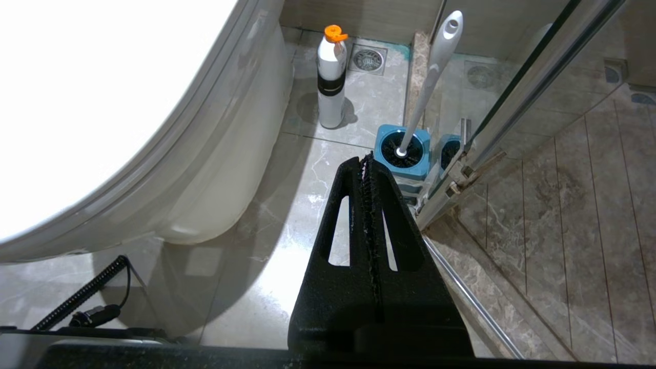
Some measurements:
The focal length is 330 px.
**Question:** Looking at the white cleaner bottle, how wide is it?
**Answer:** Roughly 2.1 inches

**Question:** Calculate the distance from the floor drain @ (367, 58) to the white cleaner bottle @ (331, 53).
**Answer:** Roughly 12.5 inches

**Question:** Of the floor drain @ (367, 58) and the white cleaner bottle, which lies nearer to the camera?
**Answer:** The white cleaner bottle

